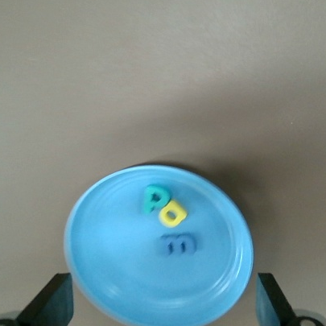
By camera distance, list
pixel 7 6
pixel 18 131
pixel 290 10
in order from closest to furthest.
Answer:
1. pixel 290 10
2. pixel 7 6
3. pixel 18 131

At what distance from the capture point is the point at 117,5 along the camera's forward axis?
0.29m

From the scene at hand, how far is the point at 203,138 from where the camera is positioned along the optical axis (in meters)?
0.31

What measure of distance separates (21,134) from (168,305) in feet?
0.82

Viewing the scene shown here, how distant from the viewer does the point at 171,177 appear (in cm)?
31.5

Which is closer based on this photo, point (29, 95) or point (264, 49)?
point (264, 49)

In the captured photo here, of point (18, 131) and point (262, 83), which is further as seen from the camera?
point (18, 131)

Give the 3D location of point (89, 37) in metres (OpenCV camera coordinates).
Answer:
(-0.070, -0.120, 0.302)

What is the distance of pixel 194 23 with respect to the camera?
0.28 meters

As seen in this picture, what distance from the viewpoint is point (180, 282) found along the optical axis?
35.2 centimetres

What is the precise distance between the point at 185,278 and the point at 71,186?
16.3 centimetres

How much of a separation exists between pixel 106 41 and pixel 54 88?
7.2 cm

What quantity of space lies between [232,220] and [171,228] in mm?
67

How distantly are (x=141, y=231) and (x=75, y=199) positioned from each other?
0.269 ft

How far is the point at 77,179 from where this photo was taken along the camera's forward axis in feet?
1.14

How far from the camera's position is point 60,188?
354mm

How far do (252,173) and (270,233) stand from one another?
0.07 meters

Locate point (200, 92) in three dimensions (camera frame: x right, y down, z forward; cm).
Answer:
(3.7, -6.8, 30.0)

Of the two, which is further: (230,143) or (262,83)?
(230,143)

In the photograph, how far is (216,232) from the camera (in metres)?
0.33

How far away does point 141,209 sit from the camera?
1.106 feet

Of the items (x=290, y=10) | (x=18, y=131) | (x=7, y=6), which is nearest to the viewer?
(x=290, y=10)

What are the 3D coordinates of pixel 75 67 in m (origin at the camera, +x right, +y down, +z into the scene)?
(-0.085, -0.094, 0.312)
